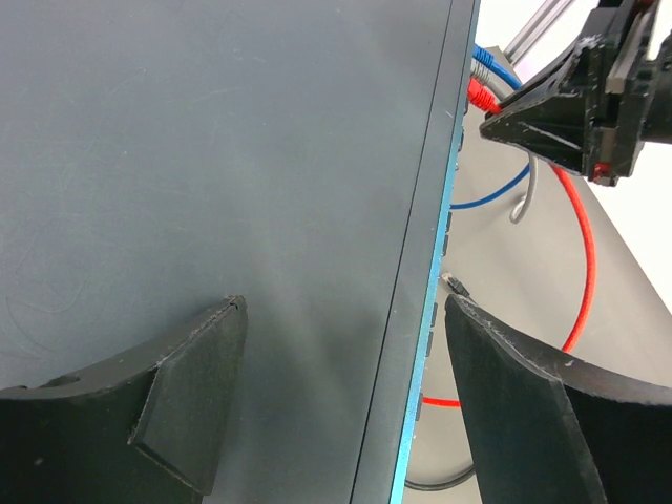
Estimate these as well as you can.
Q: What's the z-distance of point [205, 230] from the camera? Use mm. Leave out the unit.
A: 157
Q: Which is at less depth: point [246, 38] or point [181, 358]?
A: point [181, 358]
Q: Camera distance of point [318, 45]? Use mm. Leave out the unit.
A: 206
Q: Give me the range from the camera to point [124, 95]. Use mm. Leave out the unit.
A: 162
